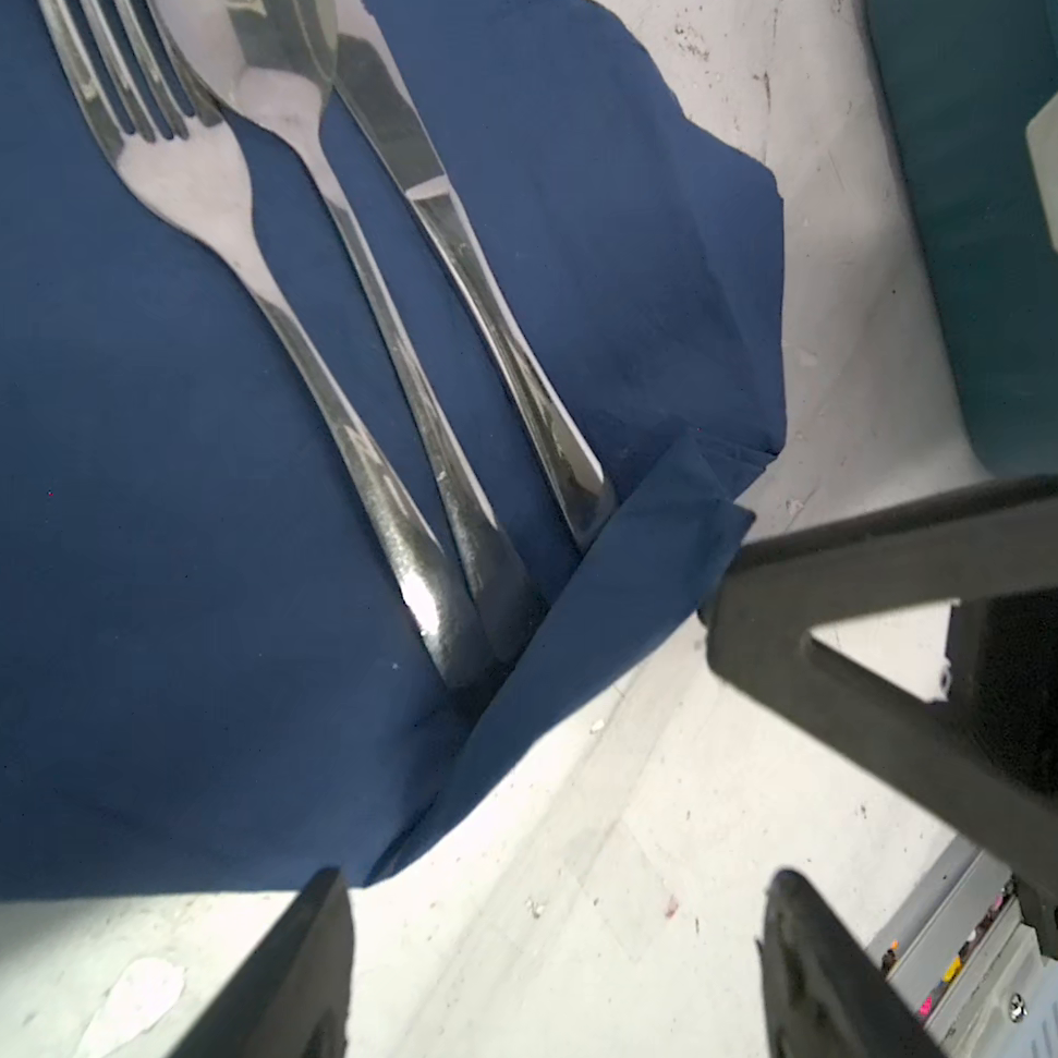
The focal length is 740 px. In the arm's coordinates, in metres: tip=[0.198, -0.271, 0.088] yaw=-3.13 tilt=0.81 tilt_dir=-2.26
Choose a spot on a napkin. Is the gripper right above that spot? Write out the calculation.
Napkin: at (80, 675)
Going straight down, the gripper lands at: (368, 797)
Gap right in the image ≈ -0.051 m
Gap up in the image ≈ 0.027 m
Image right, in the arm's axes = (cos(yaw), sin(yaw)) = (cos(-3.13), sin(-3.13)) = (-1.000, -0.012)
Image up, in the arm's axes = (-sin(yaw), cos(yaw)) = (0.012, -1.000)
Move = gap right * image right + gap up * image up = -0.051 * (-1.000, -0.012) + 0.027 * (0.012, -1.000) = (0.051, -0.026) m
Target = tip + move = (0.198, -0.271) + (0.051, -0.026) = (0.249, -0.297) m
Distance to move = sqrt(0.051^2 + (-0.026)^2) = 0.057 m
Lined up (within 0.02 m)? 0.057 >= 0.02, so no
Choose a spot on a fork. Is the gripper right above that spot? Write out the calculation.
Fork: at (160, 130)
Going straight down, the gripper lands at: (368, 797)
Gap right in the image ≈ -0.045 m
Gap up in the image ≈ 0.120 m
Image right, in the arm's axes = (cos(yaw), sin(yaw)) = (cos(-3.13), sin(-3.13)) = (-1.000, -0.012)
Image up, in the arm's axes = (-sin(yaw), cos(yaw)) = (0.012, -1.000)
Move = gap right * image right + gap up * image up = -0.045 * (-1.000, -0.012) + 0.120 * (0.012, -1.000) = (0.046, -0.119) m
Target = tip + move = (0.198, -0.271) + (0.046, -0.119) = (0.244, -0.390) m
Distance to move = sqrt(0.046^2 + (-0.119)^2) = 0.128 m
Lined up (within 0.02 m)? 0.128 >= 0.02, so no
